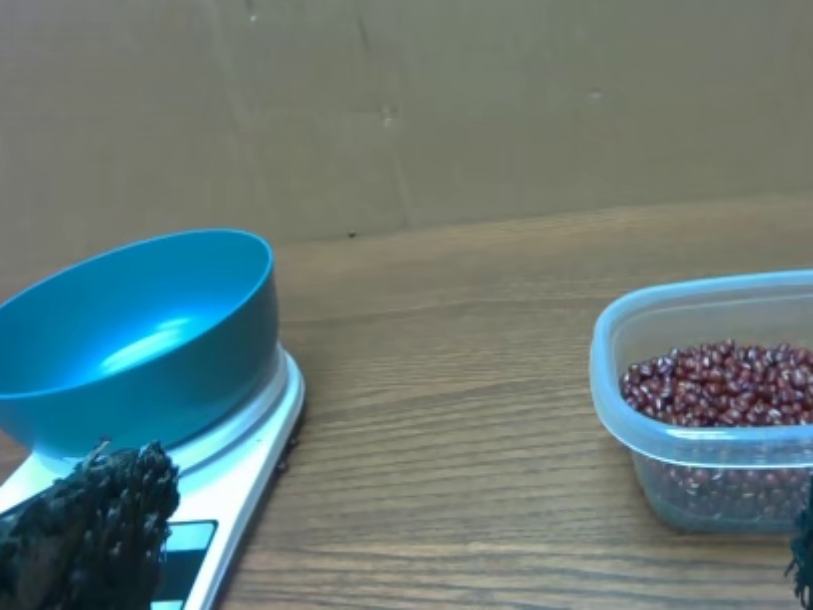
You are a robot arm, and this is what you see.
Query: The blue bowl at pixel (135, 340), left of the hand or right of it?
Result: Going by the photo, left.
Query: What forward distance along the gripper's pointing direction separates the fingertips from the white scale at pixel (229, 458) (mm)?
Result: Approximately 195 mm.
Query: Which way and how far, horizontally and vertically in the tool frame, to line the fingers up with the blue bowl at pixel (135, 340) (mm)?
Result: Move 238 mm left and 162 mm down.
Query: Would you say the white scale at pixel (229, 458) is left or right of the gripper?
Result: Pretty sure it's left.
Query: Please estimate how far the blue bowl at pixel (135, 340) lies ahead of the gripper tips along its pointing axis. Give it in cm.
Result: 28.9 cm forward.
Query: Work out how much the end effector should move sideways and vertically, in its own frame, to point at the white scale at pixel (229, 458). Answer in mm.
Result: You'd move 143 mm left and 176 mm down.
